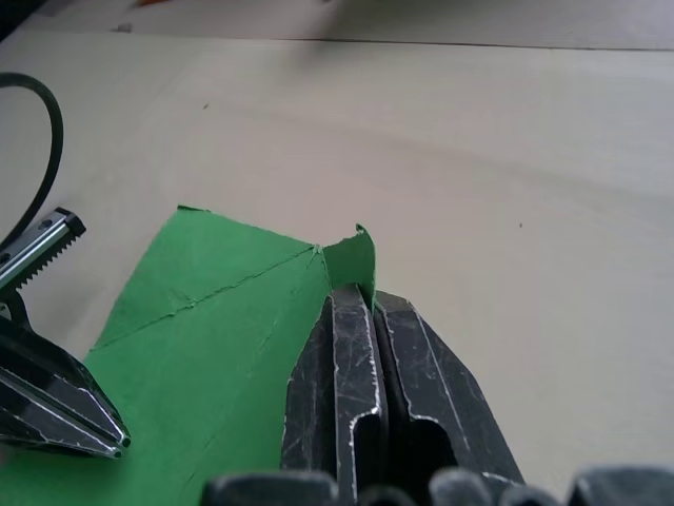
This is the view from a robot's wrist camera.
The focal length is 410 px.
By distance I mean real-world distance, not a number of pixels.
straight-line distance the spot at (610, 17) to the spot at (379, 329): 15.4 cm
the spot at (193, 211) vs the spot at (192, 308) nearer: the spot at (192, 308)
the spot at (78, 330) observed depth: 16.3 cm
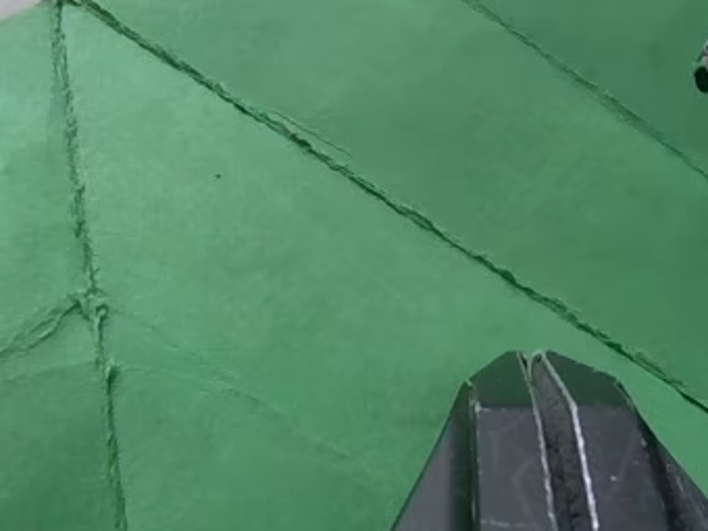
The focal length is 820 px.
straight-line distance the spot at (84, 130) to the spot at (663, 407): 8.4 cm
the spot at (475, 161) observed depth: 12.4 cm
